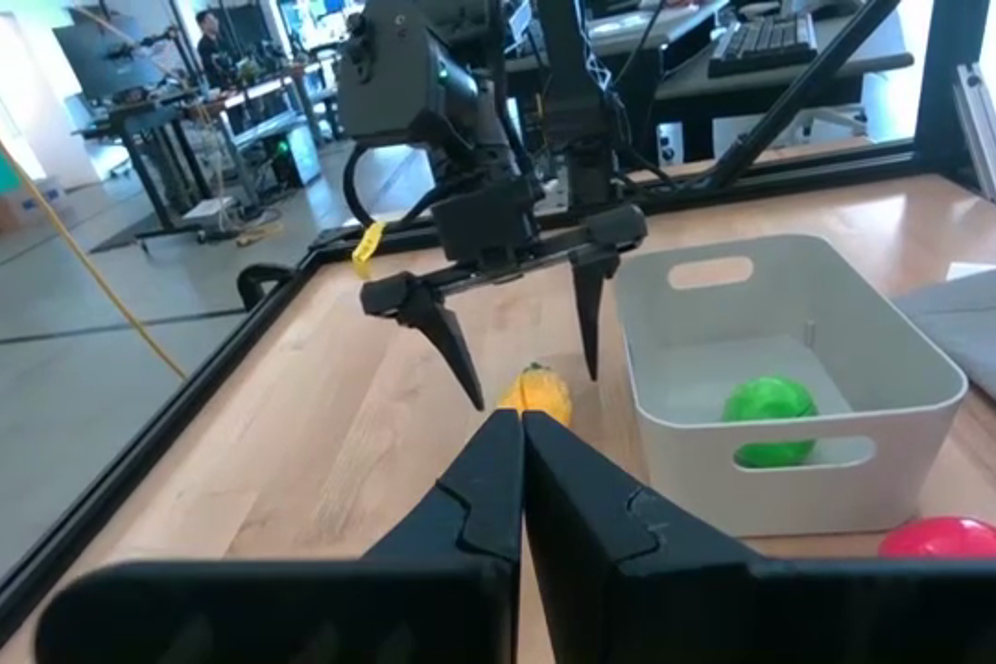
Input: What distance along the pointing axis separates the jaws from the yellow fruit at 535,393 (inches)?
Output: 9.6 inches
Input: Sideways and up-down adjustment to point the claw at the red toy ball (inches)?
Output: Right 7.0 inches; down 3.9 inches
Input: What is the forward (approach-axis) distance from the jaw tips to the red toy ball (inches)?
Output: 3.8 inches
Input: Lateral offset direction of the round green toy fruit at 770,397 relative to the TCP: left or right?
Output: Right
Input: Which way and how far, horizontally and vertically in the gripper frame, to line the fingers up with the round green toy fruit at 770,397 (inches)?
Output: Right 5.8 inches; down 3.2 inches
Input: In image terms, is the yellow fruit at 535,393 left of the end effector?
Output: Nope
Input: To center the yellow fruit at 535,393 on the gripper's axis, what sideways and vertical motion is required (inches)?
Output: Right 1.2 inches; down 4.1 inches
